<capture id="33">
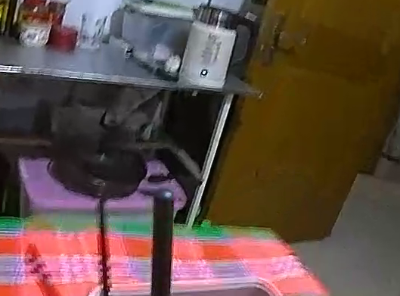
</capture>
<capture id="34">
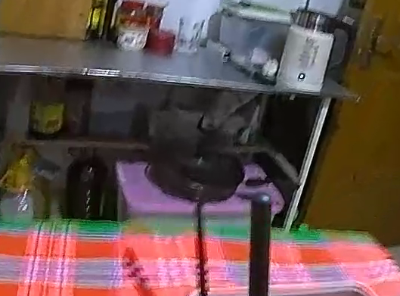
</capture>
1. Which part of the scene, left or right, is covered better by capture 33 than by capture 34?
right
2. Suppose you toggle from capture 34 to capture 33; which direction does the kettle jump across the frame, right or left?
left
